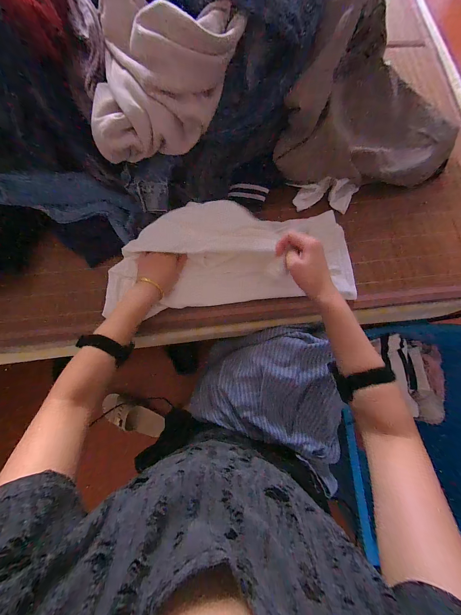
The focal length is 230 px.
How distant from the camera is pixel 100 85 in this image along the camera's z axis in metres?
0.41

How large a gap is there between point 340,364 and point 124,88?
1.850 ft

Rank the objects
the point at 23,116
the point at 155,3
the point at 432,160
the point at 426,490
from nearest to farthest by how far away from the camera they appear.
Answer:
the point at 426,490 < the point at 155,3 < the point at 23,116 < the point at 432,160

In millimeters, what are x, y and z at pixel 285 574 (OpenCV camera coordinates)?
(43, 209, 179)

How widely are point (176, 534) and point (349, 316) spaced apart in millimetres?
319

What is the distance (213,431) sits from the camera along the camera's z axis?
18.03 inches

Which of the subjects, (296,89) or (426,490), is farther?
(296,89)

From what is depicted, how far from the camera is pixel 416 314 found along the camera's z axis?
1.854 feet

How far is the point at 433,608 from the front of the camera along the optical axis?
17.2 cm

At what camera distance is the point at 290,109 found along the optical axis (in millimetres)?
441

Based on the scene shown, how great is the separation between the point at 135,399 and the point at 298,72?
101.0 cm

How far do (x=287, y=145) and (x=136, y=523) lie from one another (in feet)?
2.06

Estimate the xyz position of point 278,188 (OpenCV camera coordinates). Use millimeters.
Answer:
(109, -271, 519)

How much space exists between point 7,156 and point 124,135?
0.25 m

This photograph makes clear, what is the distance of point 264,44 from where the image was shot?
0.39 metres

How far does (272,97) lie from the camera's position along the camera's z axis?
17.15 inches

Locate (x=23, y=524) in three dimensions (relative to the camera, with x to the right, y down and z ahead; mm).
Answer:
(-168, 175, 185)

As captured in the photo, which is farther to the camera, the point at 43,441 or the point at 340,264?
the point at 340,264

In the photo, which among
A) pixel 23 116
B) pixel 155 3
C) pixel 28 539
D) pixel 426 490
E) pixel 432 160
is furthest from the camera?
pixel 432 160

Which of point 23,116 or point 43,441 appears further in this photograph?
point 23,116

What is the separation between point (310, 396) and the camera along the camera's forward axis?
47.8 centimetres

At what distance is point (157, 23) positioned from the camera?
0.33 meters

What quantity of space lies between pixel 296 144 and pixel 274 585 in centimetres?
62.9
